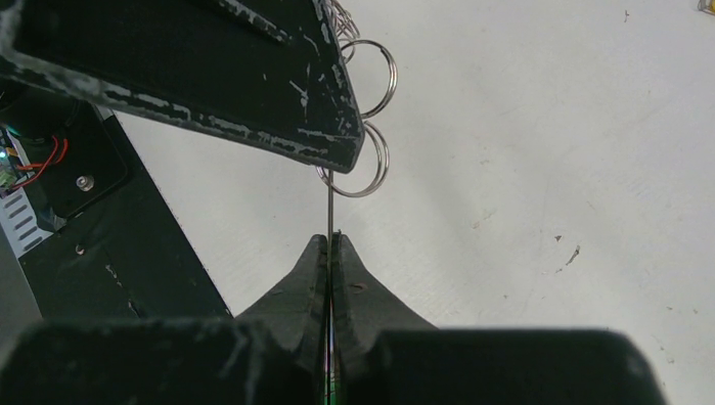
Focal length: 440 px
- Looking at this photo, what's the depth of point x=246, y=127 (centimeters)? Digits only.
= 9.3
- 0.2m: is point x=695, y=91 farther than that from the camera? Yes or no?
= yes
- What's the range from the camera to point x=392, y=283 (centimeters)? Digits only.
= 33.2
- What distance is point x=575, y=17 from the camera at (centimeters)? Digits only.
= 38.3
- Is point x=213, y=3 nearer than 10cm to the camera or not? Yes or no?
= yes
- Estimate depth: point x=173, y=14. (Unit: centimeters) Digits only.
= 7.6
